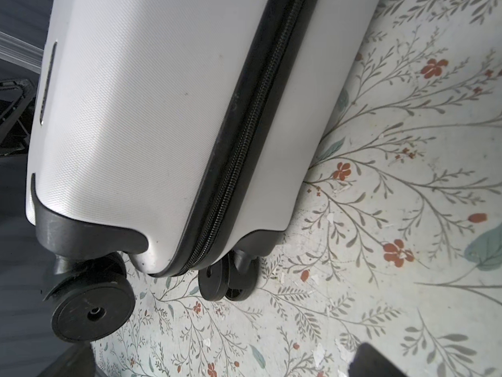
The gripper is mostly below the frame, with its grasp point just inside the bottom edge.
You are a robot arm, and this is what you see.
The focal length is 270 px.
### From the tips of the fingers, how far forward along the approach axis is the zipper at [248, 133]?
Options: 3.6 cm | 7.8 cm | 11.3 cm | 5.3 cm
11.3 cm

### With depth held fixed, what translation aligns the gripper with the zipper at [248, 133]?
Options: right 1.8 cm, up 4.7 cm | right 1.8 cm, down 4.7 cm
right 1.8 cm, up 4.7 cm

